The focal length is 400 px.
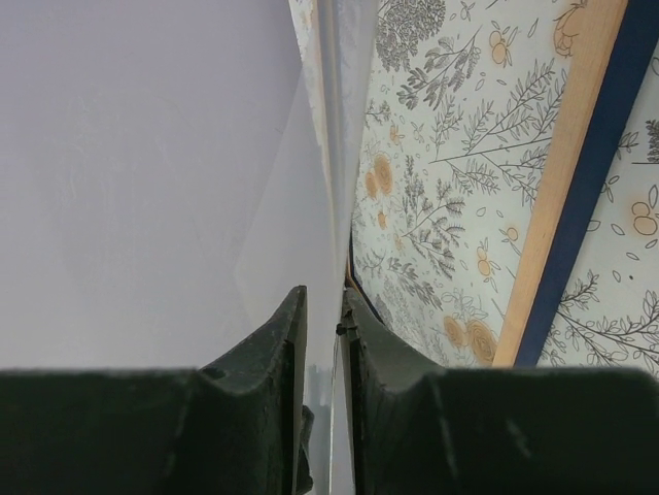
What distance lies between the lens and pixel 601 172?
164 millimetres

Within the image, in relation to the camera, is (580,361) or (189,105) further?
(189,105)

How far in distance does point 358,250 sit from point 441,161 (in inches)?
10.11

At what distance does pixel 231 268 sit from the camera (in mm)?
651

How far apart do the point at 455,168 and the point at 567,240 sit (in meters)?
0.105

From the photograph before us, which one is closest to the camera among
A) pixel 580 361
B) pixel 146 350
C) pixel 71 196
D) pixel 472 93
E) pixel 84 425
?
pixel 84 425

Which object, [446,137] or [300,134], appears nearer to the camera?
[446,137]

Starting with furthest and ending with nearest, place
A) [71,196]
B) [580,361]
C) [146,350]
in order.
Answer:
1. [146,350]
2. [71,196]
3. [580,361]

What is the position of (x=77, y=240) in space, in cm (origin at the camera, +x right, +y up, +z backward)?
(-36.5, 1.2, -58.4)

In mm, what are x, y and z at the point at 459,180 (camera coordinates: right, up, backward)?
(89, 46, -271)

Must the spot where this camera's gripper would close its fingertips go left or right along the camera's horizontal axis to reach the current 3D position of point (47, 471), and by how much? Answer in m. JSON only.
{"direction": "left", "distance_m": 0.019}

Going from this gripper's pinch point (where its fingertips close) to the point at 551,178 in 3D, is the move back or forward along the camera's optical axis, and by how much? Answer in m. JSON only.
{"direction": "forward", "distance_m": 0.020}

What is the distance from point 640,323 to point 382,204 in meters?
0.268

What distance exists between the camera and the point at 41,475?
2.9 cm

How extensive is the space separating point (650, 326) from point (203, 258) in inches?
22.64

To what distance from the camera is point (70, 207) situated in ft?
1.881

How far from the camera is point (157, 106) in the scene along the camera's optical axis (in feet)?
1.891

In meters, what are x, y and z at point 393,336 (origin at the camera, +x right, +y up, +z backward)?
(0.016, -0.021, -0.097)

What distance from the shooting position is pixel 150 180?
59.4cm

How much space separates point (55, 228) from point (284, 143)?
356mm

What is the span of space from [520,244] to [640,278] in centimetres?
6.9

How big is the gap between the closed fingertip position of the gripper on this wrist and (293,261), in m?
0.529

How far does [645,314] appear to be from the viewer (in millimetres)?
166

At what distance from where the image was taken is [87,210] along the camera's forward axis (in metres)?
0.579

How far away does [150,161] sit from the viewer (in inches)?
23.19

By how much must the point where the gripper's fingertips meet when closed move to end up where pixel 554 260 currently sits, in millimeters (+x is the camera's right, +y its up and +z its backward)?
(108, 12, -37)

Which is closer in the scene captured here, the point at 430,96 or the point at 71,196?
the point at 430,96
